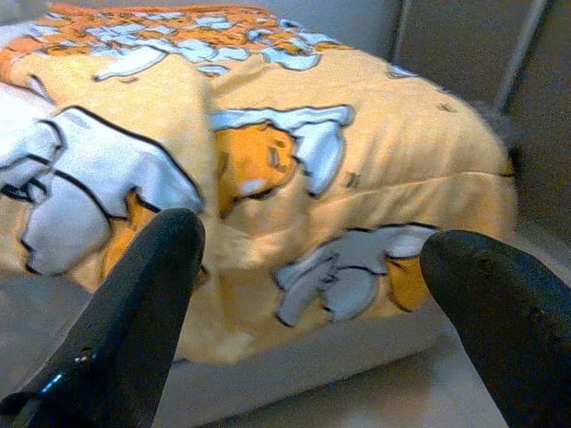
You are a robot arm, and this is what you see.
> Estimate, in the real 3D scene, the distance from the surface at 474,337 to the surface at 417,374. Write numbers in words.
eighty-six centimetres
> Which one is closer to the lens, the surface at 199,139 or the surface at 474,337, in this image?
the surface at 474,337
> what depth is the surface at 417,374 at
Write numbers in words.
eighty-three centimetres
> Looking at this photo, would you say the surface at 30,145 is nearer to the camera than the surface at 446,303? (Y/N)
N
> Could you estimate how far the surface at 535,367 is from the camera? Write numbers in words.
seven centimetres
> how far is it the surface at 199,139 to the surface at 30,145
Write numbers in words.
eighteen centimetres
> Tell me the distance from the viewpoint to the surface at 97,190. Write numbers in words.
thirty-six centimetres
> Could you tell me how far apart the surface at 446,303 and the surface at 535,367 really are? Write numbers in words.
three centimetres
